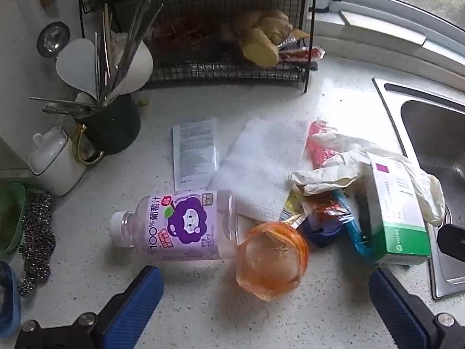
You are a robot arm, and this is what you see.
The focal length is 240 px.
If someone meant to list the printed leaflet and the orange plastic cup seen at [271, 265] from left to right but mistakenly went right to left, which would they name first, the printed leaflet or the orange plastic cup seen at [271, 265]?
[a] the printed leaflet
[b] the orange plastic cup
b
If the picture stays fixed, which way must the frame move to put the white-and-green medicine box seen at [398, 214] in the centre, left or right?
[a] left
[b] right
b
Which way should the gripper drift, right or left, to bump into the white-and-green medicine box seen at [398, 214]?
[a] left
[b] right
b
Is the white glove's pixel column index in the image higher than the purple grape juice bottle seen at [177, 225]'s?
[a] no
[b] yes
b
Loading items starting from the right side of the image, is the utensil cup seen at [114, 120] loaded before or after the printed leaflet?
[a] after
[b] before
a
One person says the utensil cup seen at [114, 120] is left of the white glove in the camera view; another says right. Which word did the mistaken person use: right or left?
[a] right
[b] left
a
